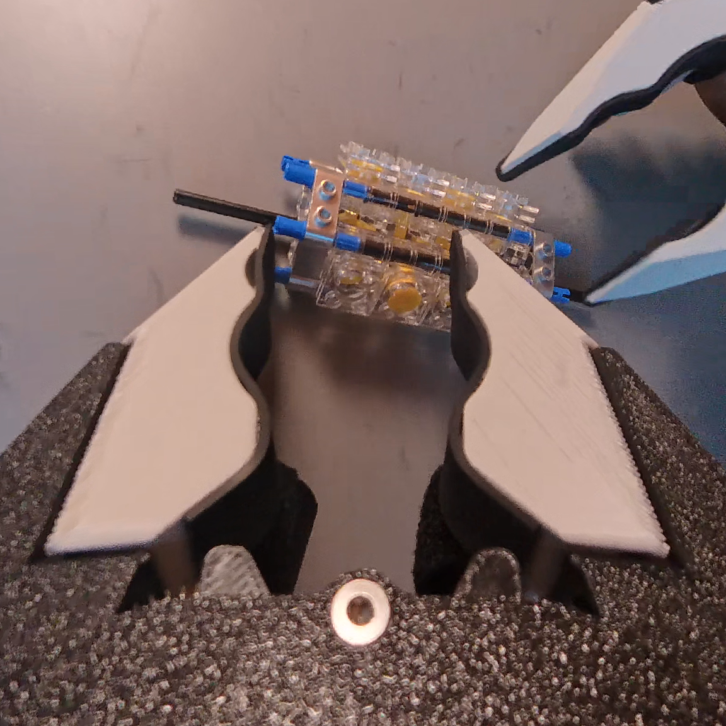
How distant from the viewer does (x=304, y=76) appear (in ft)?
0.53

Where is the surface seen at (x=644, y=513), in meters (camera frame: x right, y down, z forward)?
(0.037, 0.018, 0.069)

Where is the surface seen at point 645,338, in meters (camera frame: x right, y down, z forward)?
(0.115, -0.012, 0.203)

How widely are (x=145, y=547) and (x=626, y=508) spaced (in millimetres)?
61

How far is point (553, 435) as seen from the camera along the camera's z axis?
78 mm

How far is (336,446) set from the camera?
6.15 inches

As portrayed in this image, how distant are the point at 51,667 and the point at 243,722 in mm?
20

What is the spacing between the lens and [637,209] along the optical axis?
20.9 centimetres

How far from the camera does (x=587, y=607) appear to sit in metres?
0.06

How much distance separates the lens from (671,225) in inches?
8.49

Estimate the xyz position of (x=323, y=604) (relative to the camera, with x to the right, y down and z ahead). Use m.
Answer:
(-0.004, 0.024, 0.058)

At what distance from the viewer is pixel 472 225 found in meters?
0.15

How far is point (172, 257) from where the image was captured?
0.14 meters

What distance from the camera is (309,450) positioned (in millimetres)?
153

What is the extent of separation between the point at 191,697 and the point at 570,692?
0.03 meters
